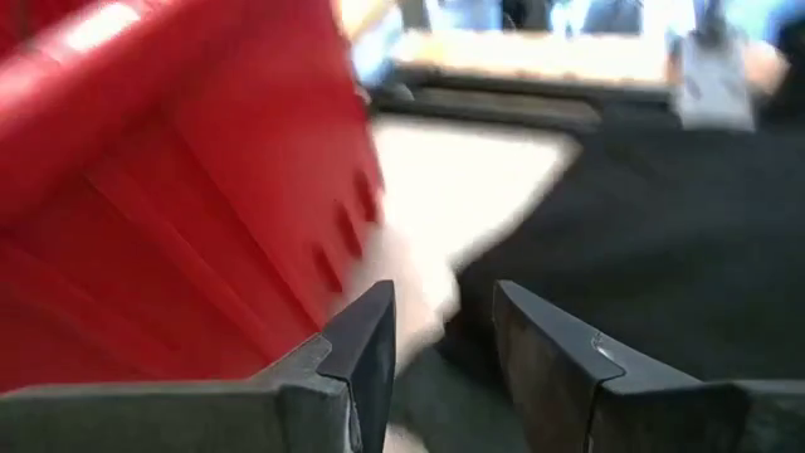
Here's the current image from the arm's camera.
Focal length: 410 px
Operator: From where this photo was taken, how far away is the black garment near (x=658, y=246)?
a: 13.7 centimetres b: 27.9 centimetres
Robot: b
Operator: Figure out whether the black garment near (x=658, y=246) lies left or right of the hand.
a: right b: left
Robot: a
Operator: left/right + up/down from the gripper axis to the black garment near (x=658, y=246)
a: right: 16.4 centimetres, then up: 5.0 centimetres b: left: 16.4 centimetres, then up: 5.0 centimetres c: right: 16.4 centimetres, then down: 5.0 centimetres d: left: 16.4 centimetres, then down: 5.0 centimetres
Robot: c
